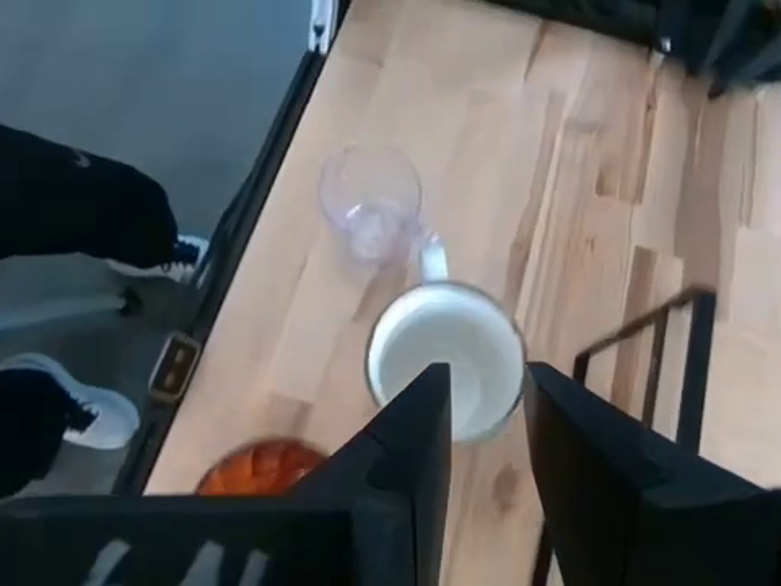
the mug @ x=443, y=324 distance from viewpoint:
32 centimetres
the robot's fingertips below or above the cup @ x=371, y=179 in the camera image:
Below
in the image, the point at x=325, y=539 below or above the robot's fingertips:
Below
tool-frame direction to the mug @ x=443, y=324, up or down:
Down
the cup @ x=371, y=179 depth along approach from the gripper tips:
37 centimetres
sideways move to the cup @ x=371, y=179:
Left 7 centimetres
